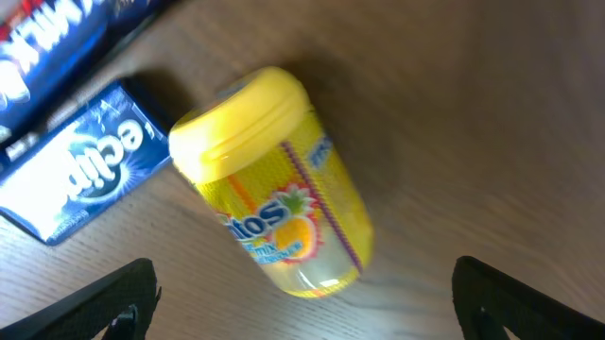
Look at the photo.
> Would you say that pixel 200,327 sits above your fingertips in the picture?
no
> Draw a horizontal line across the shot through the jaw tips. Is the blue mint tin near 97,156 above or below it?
above
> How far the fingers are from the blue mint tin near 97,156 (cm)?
9.1 centimetres
